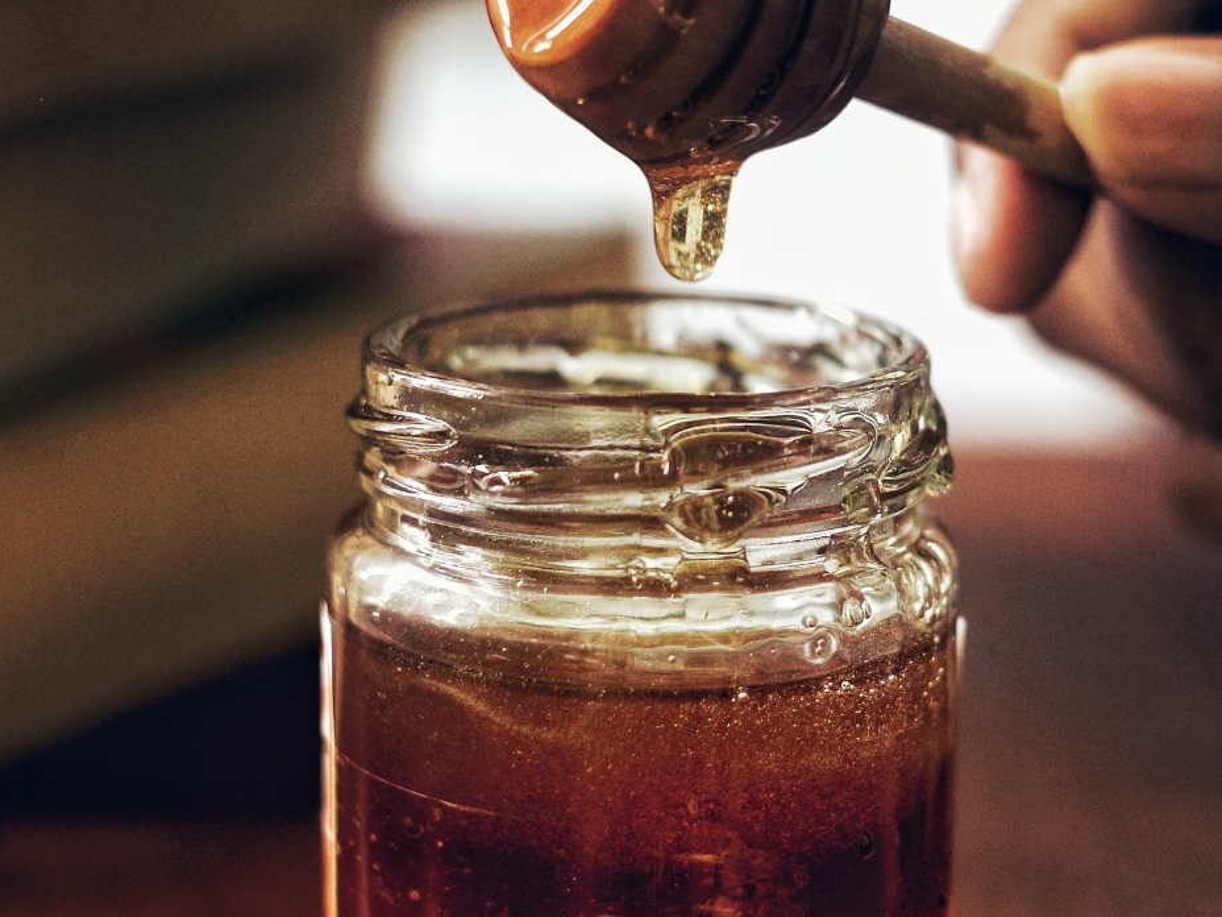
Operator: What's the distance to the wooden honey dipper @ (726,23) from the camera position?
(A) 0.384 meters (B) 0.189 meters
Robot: (B)
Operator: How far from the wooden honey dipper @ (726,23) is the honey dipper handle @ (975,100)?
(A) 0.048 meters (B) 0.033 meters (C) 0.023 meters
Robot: (A)
